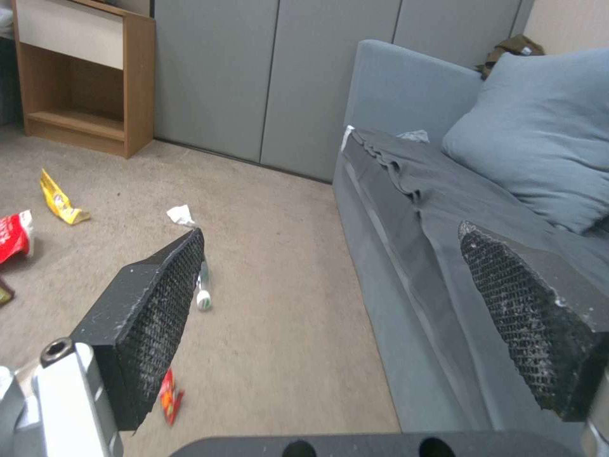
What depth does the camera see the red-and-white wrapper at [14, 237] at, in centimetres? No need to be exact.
About 62 cm from the camera.
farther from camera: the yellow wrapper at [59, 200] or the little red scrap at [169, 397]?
It would be the yellow wrapper.
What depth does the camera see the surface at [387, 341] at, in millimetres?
It's 669 mm away.
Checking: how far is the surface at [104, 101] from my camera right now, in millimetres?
Its depth is about 1308 mm.
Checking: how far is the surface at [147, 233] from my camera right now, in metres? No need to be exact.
The depth is 0.79 m.
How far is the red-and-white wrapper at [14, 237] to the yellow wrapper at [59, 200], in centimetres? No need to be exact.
I'd say 17 cm.
